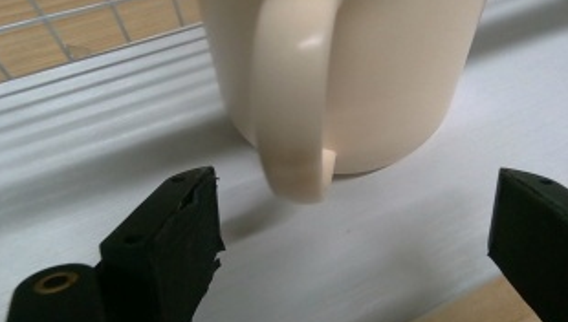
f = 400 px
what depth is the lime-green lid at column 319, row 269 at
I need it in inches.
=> I can't answer that: there isn't a lime-green lid in the photo.
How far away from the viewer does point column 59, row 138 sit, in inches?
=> 6.1 inches
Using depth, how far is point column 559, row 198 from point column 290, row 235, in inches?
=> 3.0 inches
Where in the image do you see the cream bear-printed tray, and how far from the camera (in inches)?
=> I can't find the cream bear-printed tray in this picture.
